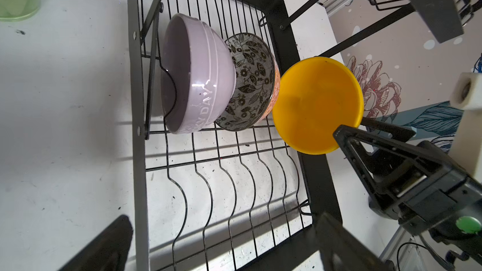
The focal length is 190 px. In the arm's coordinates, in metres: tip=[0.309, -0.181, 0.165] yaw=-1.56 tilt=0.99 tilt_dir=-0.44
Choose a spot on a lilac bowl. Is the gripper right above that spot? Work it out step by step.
Lilac bowl: at (199, 74)
Spot straight below the gripper: (144, 210)
Error right in the image ≈ 0.001 m
Error up in the image ≈ 0.099 m
Image right, in the arm's axes = (cos(yaw), sin(yaw)) = (cos(-1.56), sin(-1.56)) = (0.011, -1.000)
Image up, in the arm's axes = (-sin(yaw), cos(yaw)) = (1.000, 0.011)
Move = error right · image right + error up · image up = 0.001 · (0.011, -1.000) + 0.099 · (1.000, 0.011) = (0.099, 0.000) m
New position = tip + move = (0.309, -0.181) + (0.099, 0.000) = (0.408, -0.181) m
Length of the move = √(0.099² + 0.000²) = 0.099 m
Lined up (within 0.02 m)? 0.099 ≥ 0.02, so no
